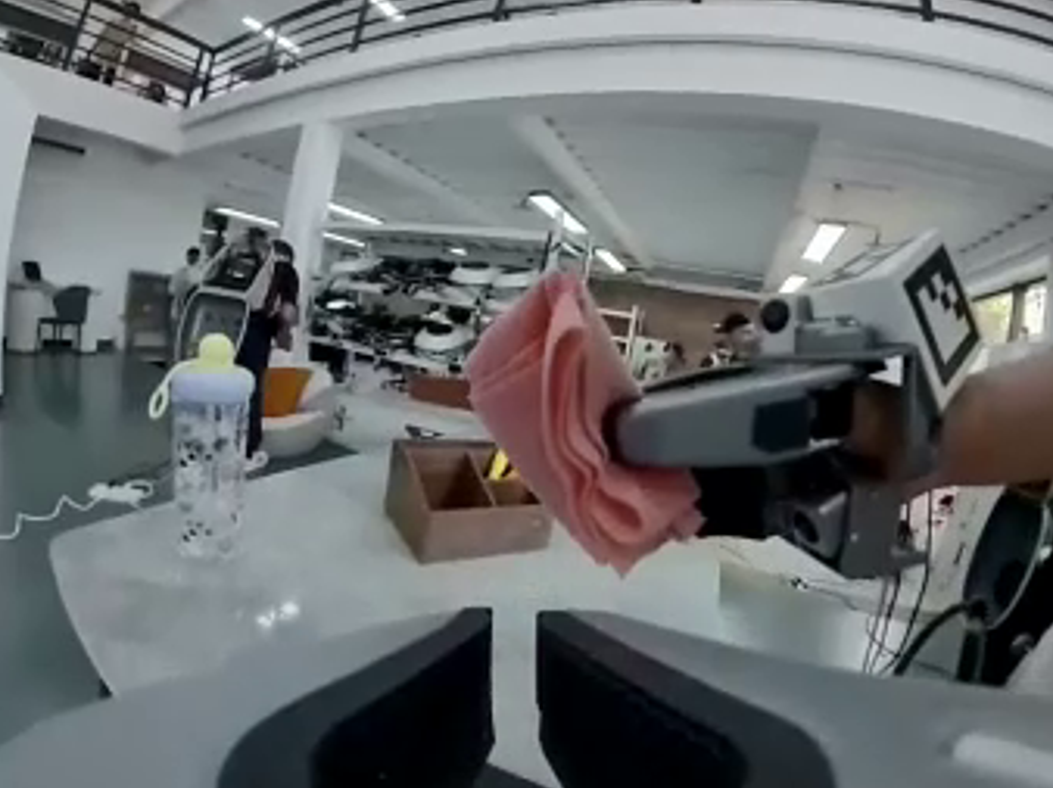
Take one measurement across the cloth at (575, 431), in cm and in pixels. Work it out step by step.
True size ~ 10.4 cm
Endpoints: (507, 308), (645, 556)
Size in pixels = sqrt((645 - 507)**2 + (556 - 308)**2) = 284 px
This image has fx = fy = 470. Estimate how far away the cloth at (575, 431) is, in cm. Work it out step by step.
Distance from the camera = focal length * true size / size in pixels = 470 * 10.4 / 284 = 17.2 cm
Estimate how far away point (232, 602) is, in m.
0.390
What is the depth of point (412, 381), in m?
3.567
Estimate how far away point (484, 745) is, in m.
0.095
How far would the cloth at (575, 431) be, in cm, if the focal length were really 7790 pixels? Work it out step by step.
Distance from the camera = focal length * true size / size in pixels = 7790 * 10.4 / 284 = 285.3 cm
